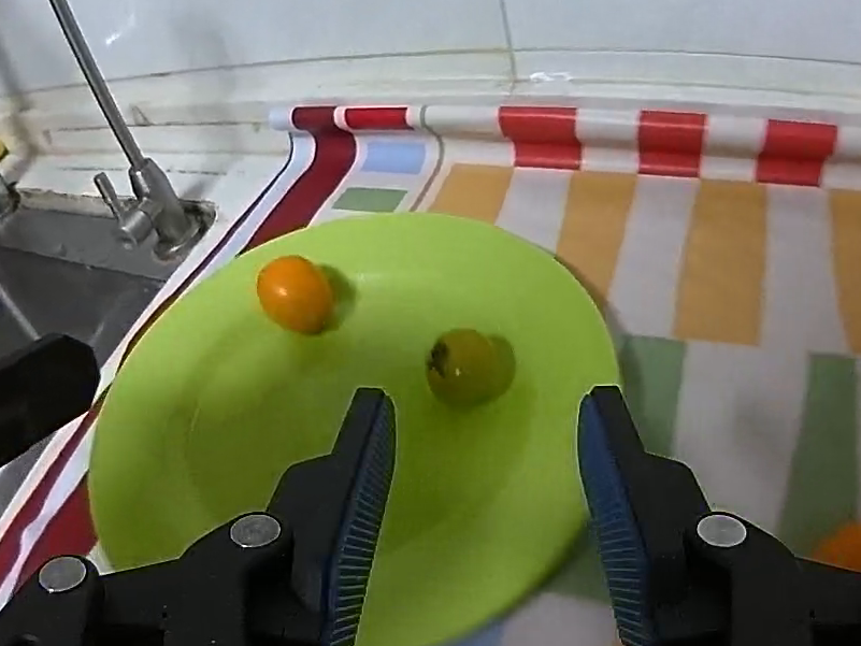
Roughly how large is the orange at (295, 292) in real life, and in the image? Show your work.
True size ≈ 3.4 cm
Opposite edges: (295, 256), (295, 331)
Apparent size = 331 − 256 = 75 px
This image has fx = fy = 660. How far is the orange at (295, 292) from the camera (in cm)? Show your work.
Distance from the camera = focal length × true size ÷ apparent size = 660 × 3.4 ÷ 75 = 29.9 cm
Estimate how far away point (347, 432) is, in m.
0.10
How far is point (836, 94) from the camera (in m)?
0.30
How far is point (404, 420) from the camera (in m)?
0.25
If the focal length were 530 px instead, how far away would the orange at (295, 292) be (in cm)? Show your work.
Distance from the camera = focal length × true size ÷ apparent size = 530 × 3.4 ÷ 75 = 24.0 cm
